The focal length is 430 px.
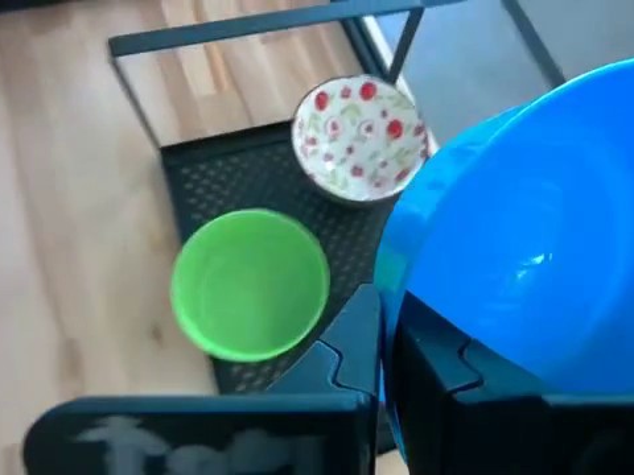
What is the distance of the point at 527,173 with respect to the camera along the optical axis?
118mm

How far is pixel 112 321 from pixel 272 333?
0.135 metres

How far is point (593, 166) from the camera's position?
4.73 inches

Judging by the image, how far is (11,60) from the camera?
447 millimetres

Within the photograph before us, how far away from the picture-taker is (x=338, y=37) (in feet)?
1.616

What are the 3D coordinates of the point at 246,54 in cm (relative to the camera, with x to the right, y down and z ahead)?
(-7.6, -19.9, 47.4)

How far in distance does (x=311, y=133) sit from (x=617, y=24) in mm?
1999

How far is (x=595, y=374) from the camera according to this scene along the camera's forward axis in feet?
0.458

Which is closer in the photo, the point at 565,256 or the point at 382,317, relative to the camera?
the point at 382,317

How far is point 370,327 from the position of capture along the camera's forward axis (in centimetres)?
7.9

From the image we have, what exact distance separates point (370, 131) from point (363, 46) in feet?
0.405

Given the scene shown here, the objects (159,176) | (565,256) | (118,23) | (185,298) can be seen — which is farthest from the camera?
(118,23)

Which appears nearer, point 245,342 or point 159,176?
point 245,342

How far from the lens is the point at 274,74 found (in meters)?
0.469

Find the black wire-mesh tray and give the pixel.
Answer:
(213, 164)

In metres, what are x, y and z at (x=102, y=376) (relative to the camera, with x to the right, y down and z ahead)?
(-0.174, 0.113, 0.363)

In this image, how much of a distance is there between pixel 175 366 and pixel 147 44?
247mm

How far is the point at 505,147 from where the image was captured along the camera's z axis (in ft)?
0.366
